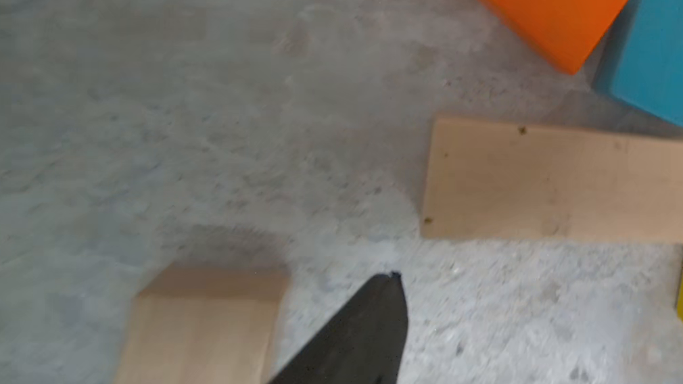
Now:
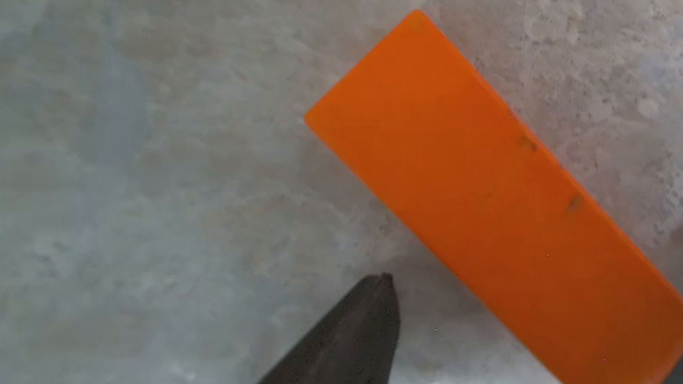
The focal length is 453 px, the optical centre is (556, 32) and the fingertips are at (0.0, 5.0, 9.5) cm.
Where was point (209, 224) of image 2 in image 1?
out of view
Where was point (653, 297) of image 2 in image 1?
out of view
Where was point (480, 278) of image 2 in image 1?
out of view
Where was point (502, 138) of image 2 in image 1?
out of view
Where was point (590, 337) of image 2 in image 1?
[543, 2]
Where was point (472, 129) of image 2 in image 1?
out of view
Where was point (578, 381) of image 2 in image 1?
[539, 27]
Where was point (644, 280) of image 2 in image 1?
out of view
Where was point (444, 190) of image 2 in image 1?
out of view
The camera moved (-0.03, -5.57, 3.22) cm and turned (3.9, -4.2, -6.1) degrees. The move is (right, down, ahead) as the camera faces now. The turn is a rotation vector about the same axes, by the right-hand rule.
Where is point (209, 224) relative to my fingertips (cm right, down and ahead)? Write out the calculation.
Same point in image 1: out of view, so can't triangulate
Depth by eye: about 8.7 cm
Right of the camera: about -6.7 cm
Down from the camera: about 3.4 cm
From the fingertips = (right, down, depth) - fingertips = (-6.7, 3.4, 8.7) - (0.0, 5.0, 9.5) = (-6.7, -1.6, -0.8) cm
Between the fingers? no
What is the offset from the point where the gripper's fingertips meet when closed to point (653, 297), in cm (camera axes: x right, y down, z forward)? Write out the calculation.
Same point in image 1: out of view, so can't triangulate
Depth by eye: about 9.2 cm
Right of the camera: about 2.0 cm
Down from the camera: about 5.0 cm
From the fingertips = (right, down, depth) - fingertips = (2.0, 5.0, 9.2) - (0.0, 5.0, 9.5) = (2.0, 0.0, -0.3) cm
Between the fingers? yes
